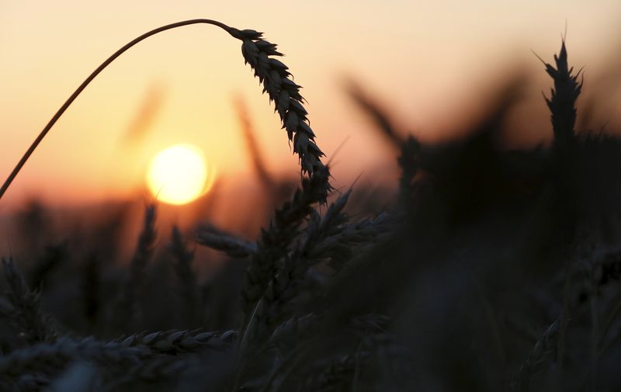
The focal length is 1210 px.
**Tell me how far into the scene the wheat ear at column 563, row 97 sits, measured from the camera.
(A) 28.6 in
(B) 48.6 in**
A

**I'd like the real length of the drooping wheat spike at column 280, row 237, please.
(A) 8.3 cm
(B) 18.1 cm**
A

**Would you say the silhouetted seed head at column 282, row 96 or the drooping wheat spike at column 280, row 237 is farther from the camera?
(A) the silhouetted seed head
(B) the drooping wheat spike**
A

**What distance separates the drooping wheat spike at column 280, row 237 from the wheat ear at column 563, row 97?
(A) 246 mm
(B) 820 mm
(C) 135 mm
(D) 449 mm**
A

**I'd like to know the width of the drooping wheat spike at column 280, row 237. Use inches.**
0.5 in

